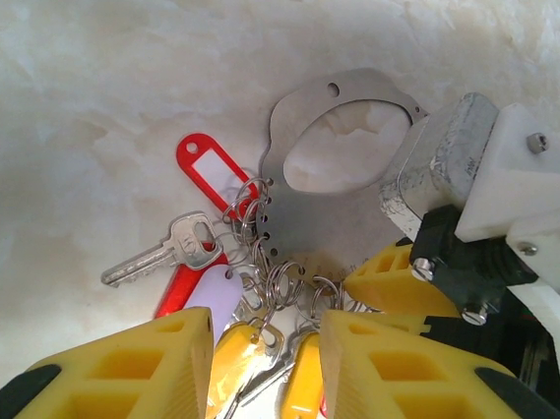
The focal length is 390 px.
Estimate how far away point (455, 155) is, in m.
0.096
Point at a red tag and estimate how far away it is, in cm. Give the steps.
Location: (204, 160)
Endpoints: (183, 138), (235, 195)
Apparent size = sqrt((235 - 183)**2 + (195 - 138)**2) = 77 px
Physical size ~ 3.7 cm
Depth = focal length * physical size / apparent size = 390 * 3.7 / 77 = 18.7 cm
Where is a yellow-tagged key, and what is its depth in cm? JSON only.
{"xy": [304, 389], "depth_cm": 19.0}
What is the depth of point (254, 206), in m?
0.198
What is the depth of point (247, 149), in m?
0.202
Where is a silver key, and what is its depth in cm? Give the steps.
Location: (182, 247)
Endpoints: (107, 284), (214, 231)
Apparent size = sqrt((214 - 107)**2 + (284 - 231)**2) = 119 px
Physical size ~ 5.2 cm
Depth = focal length * physical size / apparent size = 390 * 5.2 / 119 = 17.0 cm
